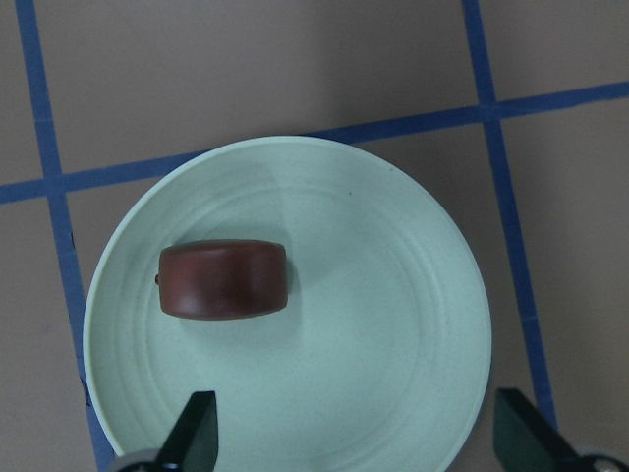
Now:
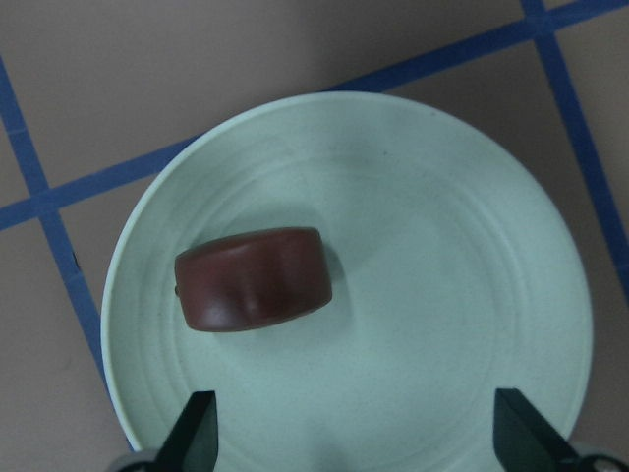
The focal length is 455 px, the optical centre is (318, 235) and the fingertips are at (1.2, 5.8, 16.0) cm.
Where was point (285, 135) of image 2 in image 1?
[271, 164]
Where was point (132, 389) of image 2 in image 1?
[102, 359]
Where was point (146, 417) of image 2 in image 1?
[110, 384]
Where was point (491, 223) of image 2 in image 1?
[426, 265]
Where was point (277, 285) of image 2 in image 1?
[243, 287]
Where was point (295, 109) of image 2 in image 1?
[282, 146]
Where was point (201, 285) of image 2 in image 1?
[180, 277]
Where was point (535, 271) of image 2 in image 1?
[454, 310]
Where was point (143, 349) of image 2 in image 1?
[118, 325]
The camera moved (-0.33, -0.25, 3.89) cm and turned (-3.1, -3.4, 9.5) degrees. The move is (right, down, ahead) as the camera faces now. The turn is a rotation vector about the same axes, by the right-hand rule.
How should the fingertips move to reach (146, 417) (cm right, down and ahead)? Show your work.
Match in image 1: (110, 384)
Lens distortion: small
With the camera's turn undone = (110, 384) rotated by (3.1, 3.4, -9.5) degrees = (169, 383)
Shift in y = 383 - 417 = -34 px
Pixels from centre = 383 - 235 = 148 px
Depth = (focal length * move down - pixels from centre * move ahead) / shift = (455 * (-0.25) - 148 * 3.89) / (-34) = (-113.75 - 575.72) / (-34) = -689.47 / (-34) = 20.3 cm
Right of the camera = (x - centre x) * depth / focal length = (146 - 318) * 20.3 / 455 = -7.7 cm
Down from the camera = (y - centre y) * depth / focal length = (417 - 235) * 20.3 / 455 = 8.1 cm
Offset = (right, down, depth) - fingertips = (-7.7, 8.1, 20.3) - (1.2, 5.8, 16.0) = (-8.9, 2.3, 4.3) cm
If I closed now, would that point be between the fingertips? no
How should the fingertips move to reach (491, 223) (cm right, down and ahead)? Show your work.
Match in image 1: (426, 265)
Lens distortion: small
With the camera's turn undone = (426, 265) rotated by (3.1, 3.4, -9.5) degrees = (456, 220)
Shift in x = 456 - 491 = -35 px
Pixels from centre = 456 - 318 = 138 px
Depth = (focal length * move right - pixels from centre * move ahead) / shift = (455 * (-0.33) - 138 * 3.89) / (-35) = (-150.15 - 536.82) / (-35) = -686.97 / (-35) = 19.6 cm
Right of the camera = (x - centre x) * depth / focal length = (491 - 318) * 19.6 / 455 = 7.5 cm
Down from the camera = (y - centre y) * depth / focal length = (223 - 235) * 19.6 / 455 = -0.5 cm
Offset = (right, down, depth) - fingertips = (7.5, -0.5, 19.6) - (1.2, 5.8, 16.0) = (6.3, -6.3, 3.6) cm
If I closed now, would that point be between the fingertips? no
